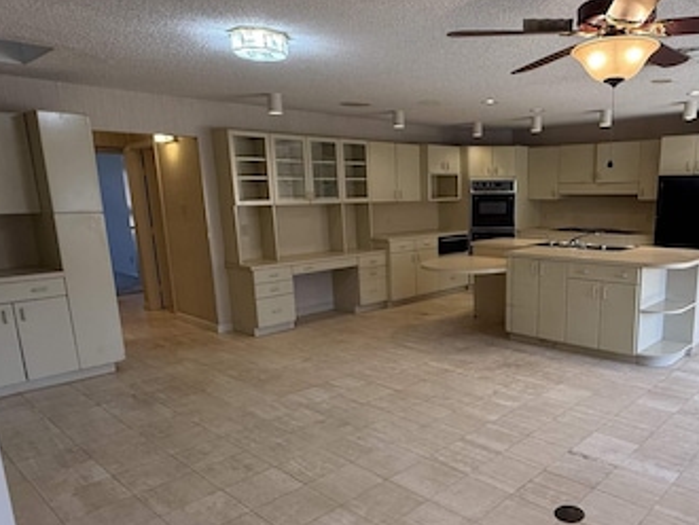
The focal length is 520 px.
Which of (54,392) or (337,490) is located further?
(54,392)

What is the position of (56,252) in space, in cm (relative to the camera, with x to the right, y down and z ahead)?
(-227, -3, 506)

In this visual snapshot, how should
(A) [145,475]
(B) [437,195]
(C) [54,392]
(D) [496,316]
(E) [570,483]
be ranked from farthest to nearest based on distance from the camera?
(B) [437,195]
(D) [496,316]
(C) [54,392]
(A) [145,475]
(E) [570,483]

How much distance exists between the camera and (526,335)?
490 cm

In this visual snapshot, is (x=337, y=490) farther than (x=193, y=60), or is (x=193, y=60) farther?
(x=193, y=60)

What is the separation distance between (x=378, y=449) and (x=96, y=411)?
2.25 m

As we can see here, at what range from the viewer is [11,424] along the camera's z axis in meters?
4.19

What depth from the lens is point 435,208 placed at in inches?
320

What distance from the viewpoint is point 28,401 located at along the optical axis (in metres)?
4.66

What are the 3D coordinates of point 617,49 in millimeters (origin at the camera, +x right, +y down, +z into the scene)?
(1100, -866, 2007)

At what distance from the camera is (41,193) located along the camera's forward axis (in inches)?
201

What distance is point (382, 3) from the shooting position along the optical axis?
2.75 metres

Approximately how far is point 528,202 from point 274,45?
5.69 meters

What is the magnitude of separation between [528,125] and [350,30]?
5.28m

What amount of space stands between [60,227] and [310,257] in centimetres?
246

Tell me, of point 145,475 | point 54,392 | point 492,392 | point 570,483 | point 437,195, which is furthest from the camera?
point 437,195

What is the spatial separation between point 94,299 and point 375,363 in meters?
2.43

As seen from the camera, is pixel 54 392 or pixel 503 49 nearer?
pixel 503 49

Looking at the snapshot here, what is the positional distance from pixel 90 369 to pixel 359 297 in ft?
9.52

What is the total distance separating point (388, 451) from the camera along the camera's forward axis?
3.08m

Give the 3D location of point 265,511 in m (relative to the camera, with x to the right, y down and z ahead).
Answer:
(-0.37, 1.24, 2.65)

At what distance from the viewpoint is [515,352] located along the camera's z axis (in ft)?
15.5

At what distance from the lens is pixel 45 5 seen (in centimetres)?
318
